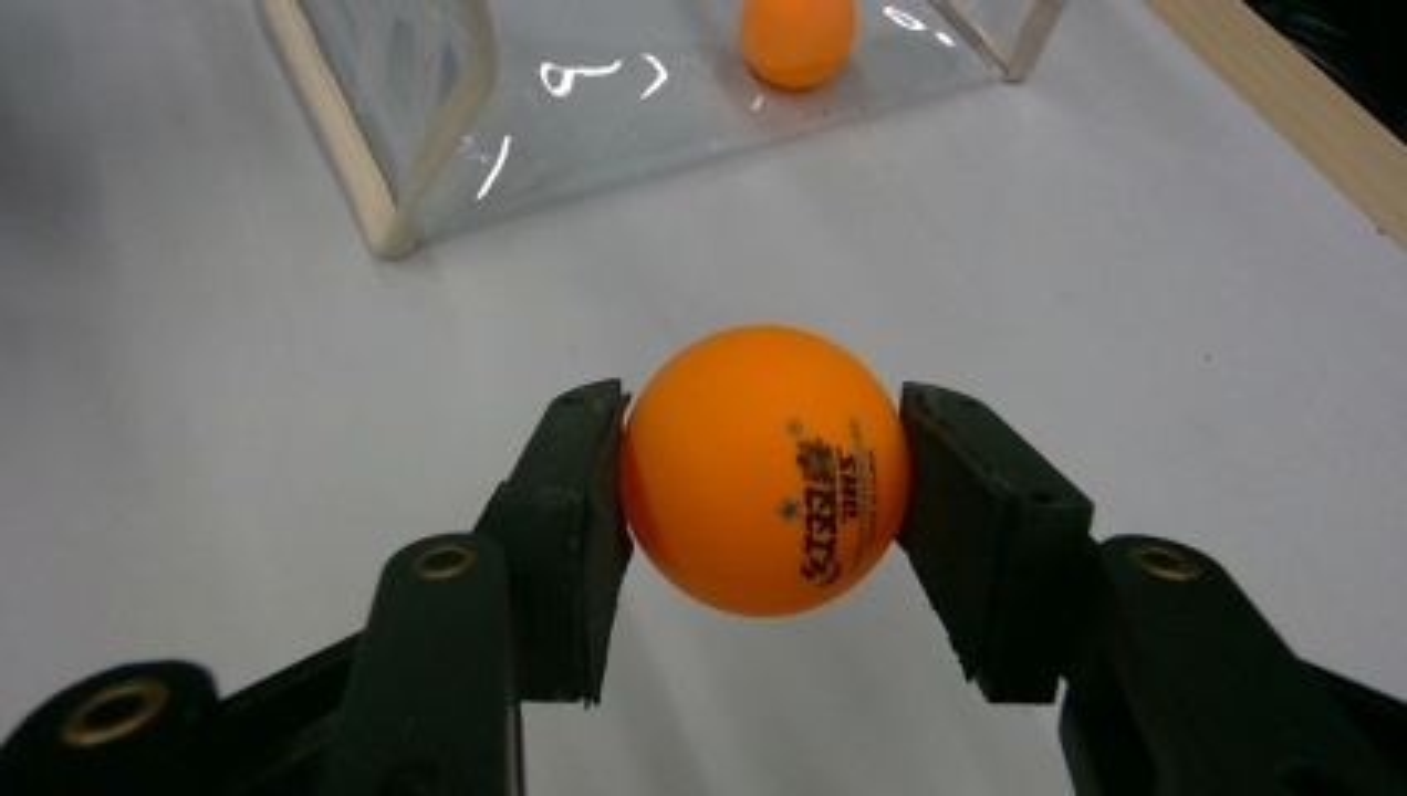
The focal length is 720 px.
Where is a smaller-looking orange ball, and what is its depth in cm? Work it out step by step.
Location: (814, 54)
Edge pixels: (741, 44), (851, 44)
Span in pixels = 851 - 741 = 110 px
True span ≈ 3.8 cm
Distance = focal length · true span / span in pixels = 720 · 3.8 / 110 = 24.9 cm
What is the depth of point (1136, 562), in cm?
6.7
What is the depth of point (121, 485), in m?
0.170
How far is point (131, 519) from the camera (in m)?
0.167
